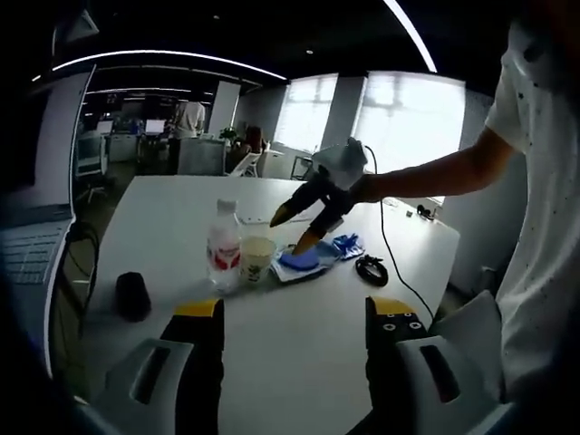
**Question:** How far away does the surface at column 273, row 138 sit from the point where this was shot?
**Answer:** about 454.4 centimetres

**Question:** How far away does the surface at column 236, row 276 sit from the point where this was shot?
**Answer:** about 32.4 centimetres

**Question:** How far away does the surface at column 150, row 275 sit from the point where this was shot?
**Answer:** about 28.8 centimetres

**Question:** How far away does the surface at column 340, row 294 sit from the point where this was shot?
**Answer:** about 39.2 centimetres

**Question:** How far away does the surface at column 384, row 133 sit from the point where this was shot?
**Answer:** about 248.0 centimetres

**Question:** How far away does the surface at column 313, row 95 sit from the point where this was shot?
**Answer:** about 350.7 centimetres

